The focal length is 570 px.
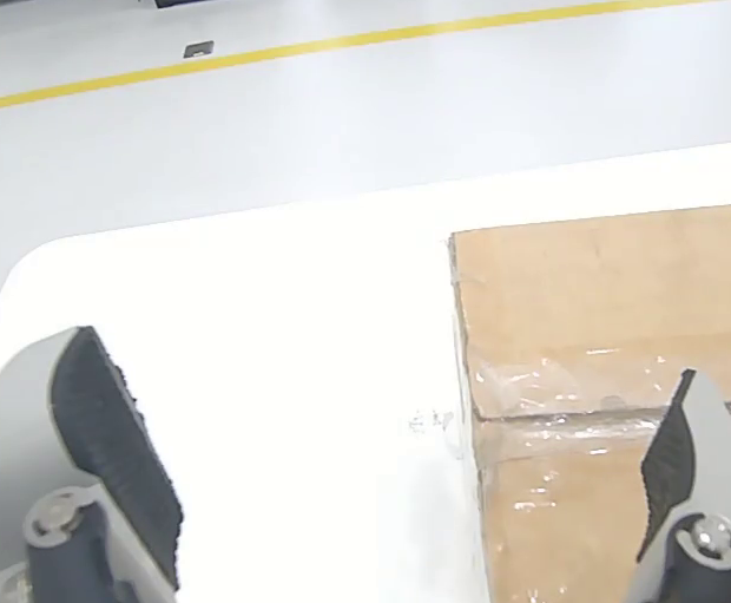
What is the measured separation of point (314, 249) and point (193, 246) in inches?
4.15

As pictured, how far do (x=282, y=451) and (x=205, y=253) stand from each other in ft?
0.643

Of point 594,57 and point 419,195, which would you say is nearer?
point 419,195

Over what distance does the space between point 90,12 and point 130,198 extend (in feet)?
4.838

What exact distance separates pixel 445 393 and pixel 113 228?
4.787 feet

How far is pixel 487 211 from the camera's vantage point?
18.53 inches

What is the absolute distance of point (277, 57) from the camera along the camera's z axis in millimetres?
2116

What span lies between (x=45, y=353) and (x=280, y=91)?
78.99 inches

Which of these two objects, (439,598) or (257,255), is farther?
(257,255)

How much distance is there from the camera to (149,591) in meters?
0.080

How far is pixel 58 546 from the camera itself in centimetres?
7.5

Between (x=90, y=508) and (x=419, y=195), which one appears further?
(x=419, y=195)

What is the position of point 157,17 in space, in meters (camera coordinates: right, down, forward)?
(-0.881, -1.201, 2.484)

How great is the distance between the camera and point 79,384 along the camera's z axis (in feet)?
0.316

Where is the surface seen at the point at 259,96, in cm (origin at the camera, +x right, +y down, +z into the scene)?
(-35.2, -68.4, 195.2)

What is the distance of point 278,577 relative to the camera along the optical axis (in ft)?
1.020

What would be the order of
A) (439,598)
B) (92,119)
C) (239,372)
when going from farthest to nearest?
(92,119), (239,372), (439,598)

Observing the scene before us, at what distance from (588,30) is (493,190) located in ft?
6.111

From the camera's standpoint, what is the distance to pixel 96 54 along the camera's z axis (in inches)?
91.25

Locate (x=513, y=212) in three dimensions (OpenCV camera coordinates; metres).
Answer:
(0.124, -0.074, 0.471)

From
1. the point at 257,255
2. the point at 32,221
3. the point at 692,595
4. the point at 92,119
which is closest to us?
the point at 692,595

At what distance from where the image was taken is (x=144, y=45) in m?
2.310

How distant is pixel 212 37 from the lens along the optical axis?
89.96 inches
